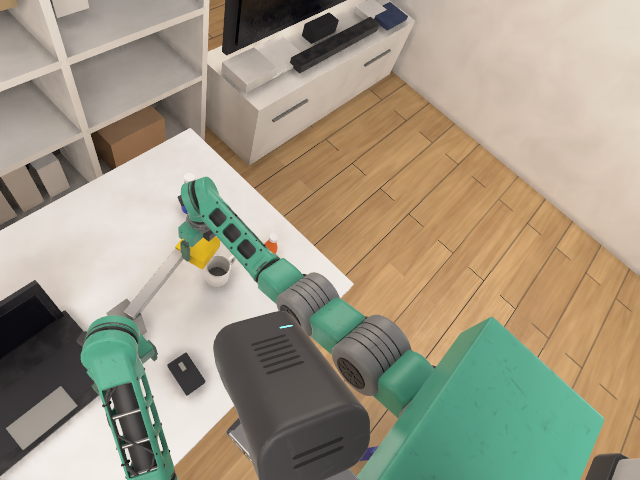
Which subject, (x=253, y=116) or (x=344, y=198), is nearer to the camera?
(x=253, y=116)

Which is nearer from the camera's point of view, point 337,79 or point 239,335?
point 239,335

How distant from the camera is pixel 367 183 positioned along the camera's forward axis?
8.809 feet

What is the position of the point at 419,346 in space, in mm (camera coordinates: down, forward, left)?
(560, 2250, -523)

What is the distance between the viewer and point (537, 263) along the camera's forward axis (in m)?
2.73

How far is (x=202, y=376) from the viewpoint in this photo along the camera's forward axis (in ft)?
3.92

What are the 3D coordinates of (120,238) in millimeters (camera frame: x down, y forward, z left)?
(-5, 1348, 628)

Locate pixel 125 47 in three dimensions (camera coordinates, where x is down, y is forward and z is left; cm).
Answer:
(-90.1, 200.4, 91.0)

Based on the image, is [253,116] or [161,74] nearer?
[161,74]

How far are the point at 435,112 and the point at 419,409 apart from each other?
3.00 m

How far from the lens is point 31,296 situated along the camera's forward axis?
1003 millimetres

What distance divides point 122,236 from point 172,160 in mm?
340

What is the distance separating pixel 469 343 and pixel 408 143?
2571mm

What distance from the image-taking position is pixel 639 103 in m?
2.34

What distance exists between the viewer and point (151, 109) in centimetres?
214.7

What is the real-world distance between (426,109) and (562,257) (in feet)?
4.57

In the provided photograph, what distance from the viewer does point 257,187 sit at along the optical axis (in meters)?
2.46

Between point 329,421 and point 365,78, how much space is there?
293.7cm

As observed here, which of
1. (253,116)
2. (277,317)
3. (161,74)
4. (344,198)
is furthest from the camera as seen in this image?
(344,198)

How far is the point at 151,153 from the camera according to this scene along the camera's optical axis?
1523 millimetres

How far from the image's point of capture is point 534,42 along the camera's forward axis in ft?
8.23

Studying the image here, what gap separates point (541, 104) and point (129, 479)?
2.89m

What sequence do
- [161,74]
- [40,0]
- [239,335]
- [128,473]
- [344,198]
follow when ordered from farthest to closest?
[344,198] → [161,74] → [40,0] → [128,473] → [239,335]
